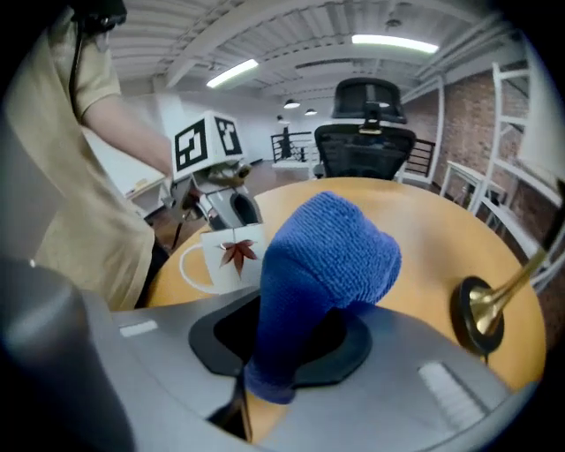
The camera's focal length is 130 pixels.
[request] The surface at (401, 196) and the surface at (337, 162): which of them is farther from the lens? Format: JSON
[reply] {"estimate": "surface at (337, 162)"}
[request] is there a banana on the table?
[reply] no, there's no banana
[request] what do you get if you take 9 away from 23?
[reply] 14
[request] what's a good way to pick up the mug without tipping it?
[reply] keep it upright, by the handle
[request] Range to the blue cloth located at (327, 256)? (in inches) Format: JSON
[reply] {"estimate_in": 2.3}
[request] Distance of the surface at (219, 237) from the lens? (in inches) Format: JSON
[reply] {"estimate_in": 5.4}
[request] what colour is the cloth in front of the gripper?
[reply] the cloth is blue.
